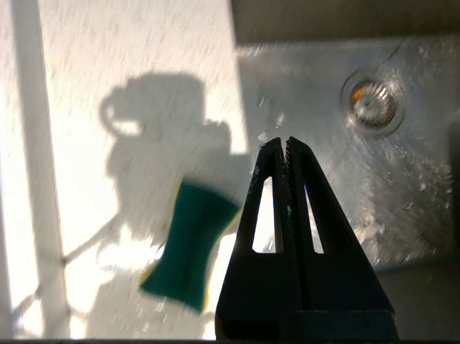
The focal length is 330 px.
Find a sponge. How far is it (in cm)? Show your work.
Pixel: (204, 210)
Opposite edges: (170, 298), (212, 190)
Span in the image = sqrt((212 - 170)^2 + (298 - 190)^2) = 116 px
True span: about 9.2 cm
Depth = focal length * true span / span in the image = 330 * 9.2 / 116 = 26.2 cm
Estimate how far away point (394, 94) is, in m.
0.558
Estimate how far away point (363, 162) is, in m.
0.528
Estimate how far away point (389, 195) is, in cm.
52.0
